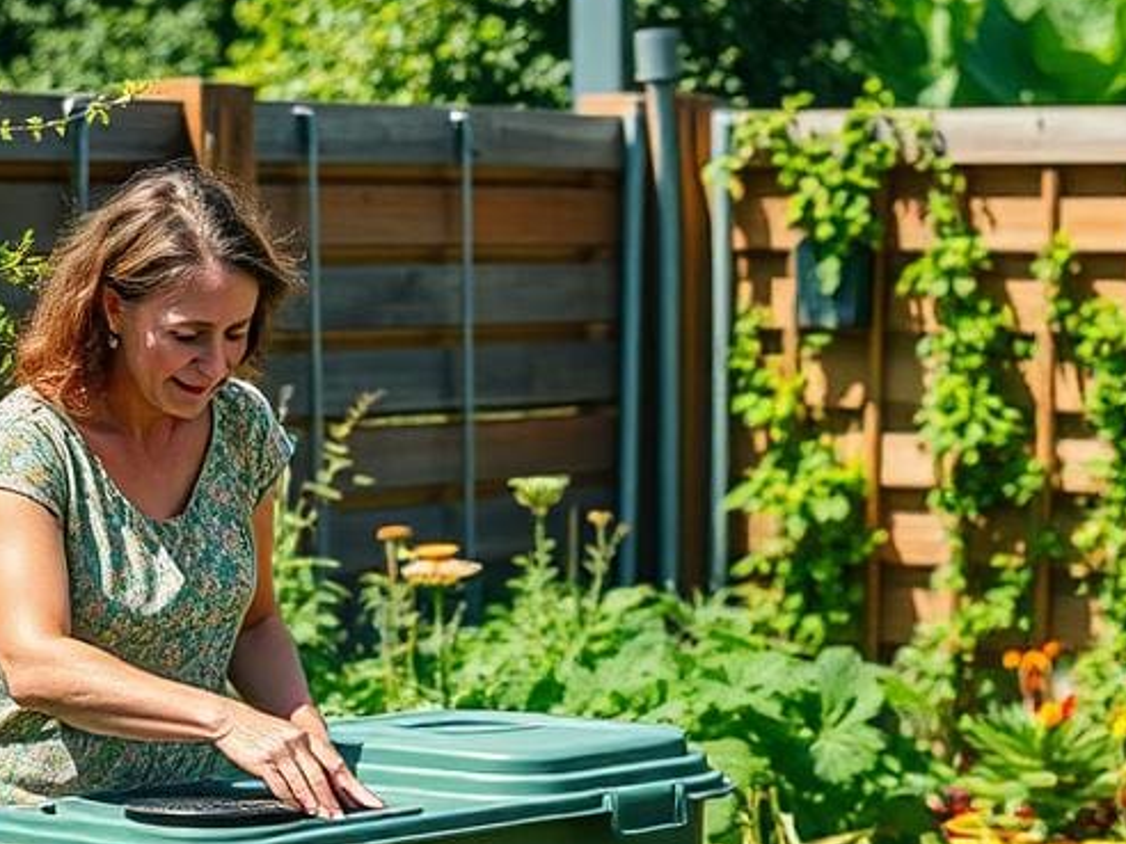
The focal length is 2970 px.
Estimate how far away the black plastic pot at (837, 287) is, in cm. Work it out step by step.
Edge pixels: (809, 241), (809, 333)
True size ≈ 24.6 cm
Size in pixels = 333 − 241 = 92 px
Depth = focal length × true size ÷ size in pixels = 2970 × 24.6 ÷ 92 = 794.2 cm
